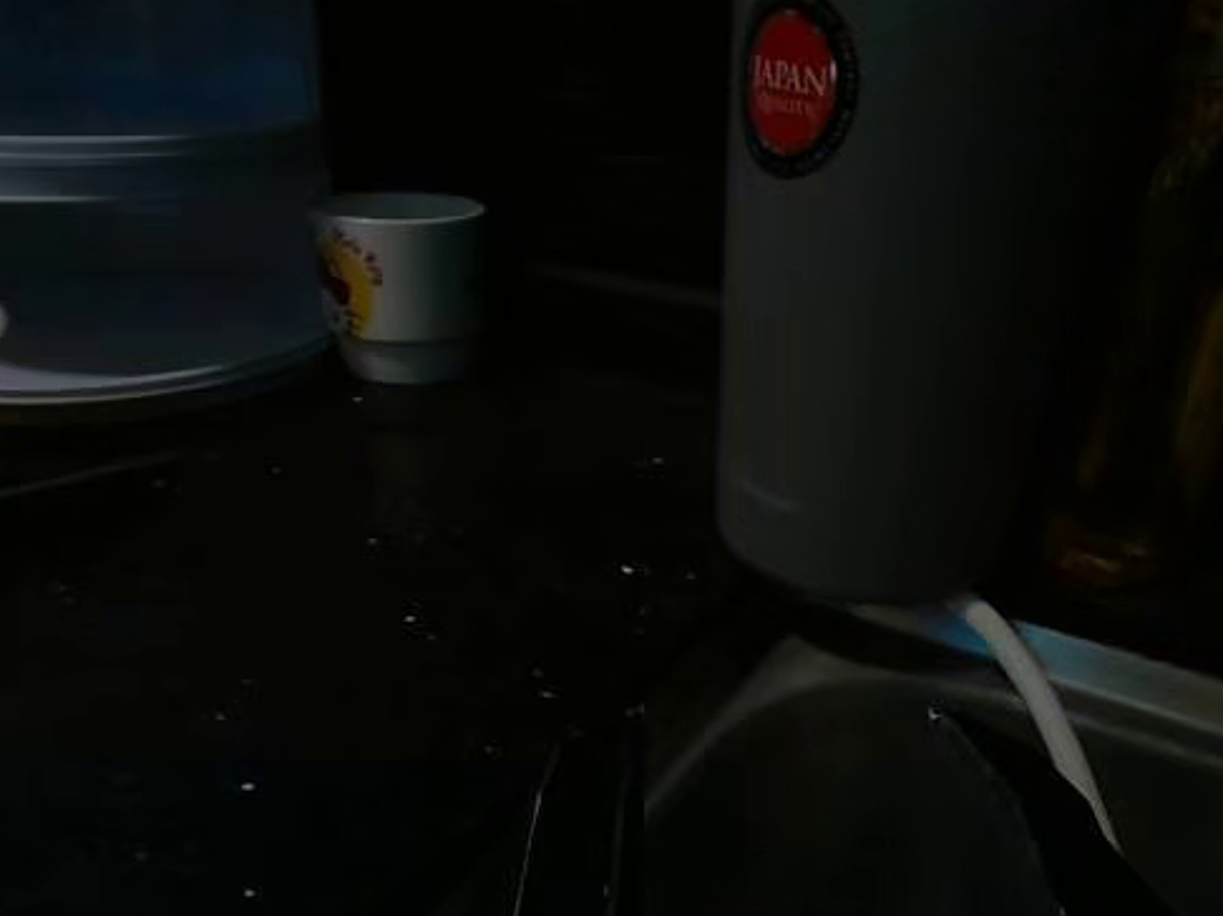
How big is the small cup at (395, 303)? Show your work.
True size ≈ 9.8 cm
Edges: (392, 380), (400, 194)
Size in pixels = √((400 − 392)² + (380 − 194)²) = 186 px
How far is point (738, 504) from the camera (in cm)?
36.0
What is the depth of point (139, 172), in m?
0.415
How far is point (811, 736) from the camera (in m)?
0.358
